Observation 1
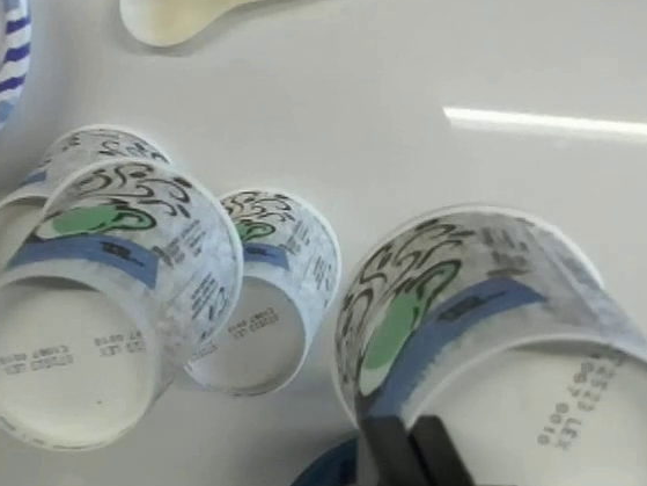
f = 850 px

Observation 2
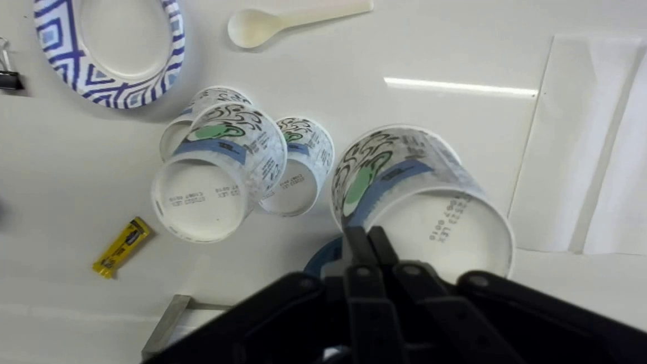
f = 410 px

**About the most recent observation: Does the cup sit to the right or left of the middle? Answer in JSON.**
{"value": "left"}

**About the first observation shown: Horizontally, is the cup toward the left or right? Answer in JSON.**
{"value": "left"}

